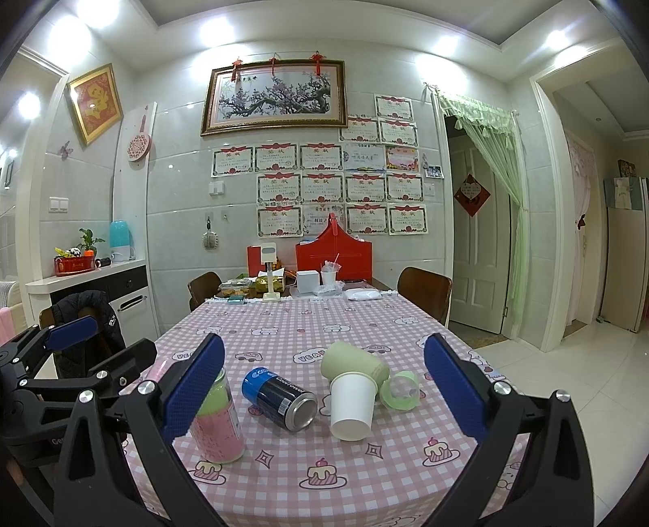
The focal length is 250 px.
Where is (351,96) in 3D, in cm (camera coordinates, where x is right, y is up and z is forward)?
(19.8, 115.7, 143.4)

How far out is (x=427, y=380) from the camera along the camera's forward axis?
0.418 metres

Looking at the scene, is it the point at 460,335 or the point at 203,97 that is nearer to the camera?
the point at 203,97

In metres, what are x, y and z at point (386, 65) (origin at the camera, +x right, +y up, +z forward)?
(0.482, 1.508, 1.412)

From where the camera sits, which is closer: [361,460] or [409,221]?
[361,460]

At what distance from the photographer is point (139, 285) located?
1.347 meters

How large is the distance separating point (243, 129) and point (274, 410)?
63.23 inches

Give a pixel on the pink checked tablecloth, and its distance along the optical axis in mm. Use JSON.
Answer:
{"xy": [308, 328], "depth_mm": 720}

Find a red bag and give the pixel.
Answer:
(334,256)

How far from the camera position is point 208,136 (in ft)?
4.571

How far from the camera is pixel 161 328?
153.0 centimetres

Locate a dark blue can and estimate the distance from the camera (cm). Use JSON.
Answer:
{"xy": [279, 397], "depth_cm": 31.1}

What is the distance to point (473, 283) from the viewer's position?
7.330ft

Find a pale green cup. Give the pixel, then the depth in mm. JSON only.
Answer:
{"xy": [352, 363], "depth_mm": 396}

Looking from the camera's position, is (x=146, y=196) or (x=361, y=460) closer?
(x=361, y=460)

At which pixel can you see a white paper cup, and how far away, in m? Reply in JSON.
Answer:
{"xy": [352, 404], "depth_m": 0.298}

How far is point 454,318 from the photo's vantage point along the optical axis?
2.465 m

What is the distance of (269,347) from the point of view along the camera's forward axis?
1.968 feet

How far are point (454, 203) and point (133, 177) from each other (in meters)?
2.921

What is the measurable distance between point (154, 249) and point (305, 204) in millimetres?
1092

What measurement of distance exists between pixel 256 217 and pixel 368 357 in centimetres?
127.8

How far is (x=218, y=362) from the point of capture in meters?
0.103
